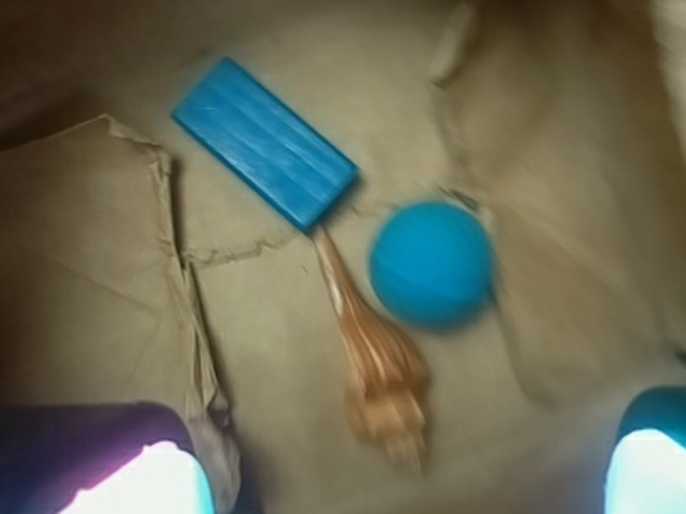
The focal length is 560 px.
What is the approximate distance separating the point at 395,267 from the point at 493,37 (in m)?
0.093

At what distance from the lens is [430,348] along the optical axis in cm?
19.3

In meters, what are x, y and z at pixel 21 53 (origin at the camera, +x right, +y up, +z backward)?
(-0.109, 0.069, -0.188)

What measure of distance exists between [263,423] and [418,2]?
0.162 m

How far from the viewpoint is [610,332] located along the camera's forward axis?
0.189m

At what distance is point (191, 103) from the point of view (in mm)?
193

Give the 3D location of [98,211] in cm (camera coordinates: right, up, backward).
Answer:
(-8.7, 1.6, -20.1)

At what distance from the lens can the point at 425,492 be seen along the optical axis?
18.7 centimetres

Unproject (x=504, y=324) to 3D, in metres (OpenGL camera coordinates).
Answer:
(0.056, -0.024, -0.191)

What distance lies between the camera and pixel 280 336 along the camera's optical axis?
0.199m

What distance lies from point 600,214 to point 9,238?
0.213m

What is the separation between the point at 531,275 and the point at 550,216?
23 millimetres

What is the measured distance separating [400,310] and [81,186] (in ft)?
0.398

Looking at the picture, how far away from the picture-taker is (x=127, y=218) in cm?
20.0

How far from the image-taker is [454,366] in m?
0.192

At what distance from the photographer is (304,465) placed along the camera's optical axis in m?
0.193

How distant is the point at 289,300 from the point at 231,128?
63mm

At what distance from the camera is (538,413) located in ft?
0.617
